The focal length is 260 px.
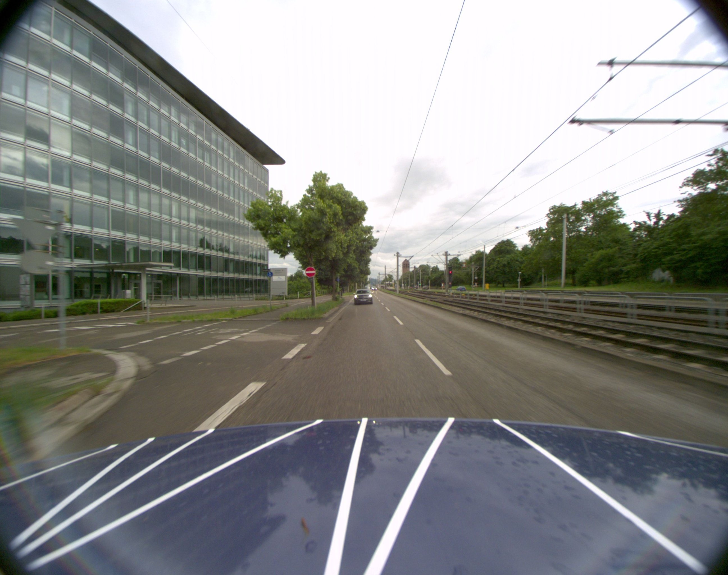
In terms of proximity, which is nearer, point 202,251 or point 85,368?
point 85,368

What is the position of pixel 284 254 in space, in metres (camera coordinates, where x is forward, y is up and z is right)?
(14.20, 1.99, -4.48)

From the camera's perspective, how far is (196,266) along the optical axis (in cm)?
3944

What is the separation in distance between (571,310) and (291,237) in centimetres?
1461

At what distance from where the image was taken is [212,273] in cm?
4231

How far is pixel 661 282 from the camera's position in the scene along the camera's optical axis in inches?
986

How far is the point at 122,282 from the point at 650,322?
41505mm

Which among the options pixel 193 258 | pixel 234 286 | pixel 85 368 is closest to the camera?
pixel 85 368

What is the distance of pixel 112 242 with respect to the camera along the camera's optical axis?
28328mm

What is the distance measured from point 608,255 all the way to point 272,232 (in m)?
40.1

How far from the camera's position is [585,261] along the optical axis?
35.9 metres

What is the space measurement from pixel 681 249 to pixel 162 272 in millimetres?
54043

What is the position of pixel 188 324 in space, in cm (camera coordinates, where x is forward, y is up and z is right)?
(1342, -181, -928)

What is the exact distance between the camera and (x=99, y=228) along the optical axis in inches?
1078

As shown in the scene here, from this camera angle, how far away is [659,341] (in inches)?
271

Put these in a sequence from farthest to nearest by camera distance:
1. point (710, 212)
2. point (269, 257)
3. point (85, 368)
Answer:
point (269, 257)
point (710, 212)
point (85, 368)

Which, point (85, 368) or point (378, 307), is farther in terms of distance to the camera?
point (378, 307)

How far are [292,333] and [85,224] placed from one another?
32108mm

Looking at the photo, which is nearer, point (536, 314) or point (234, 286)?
point (536, 314)

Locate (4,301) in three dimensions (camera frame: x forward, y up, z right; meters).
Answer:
(22.10, -0.96, -31.22)

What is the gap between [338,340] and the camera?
26.7 feet

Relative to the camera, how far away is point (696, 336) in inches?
266

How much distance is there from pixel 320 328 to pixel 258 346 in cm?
304
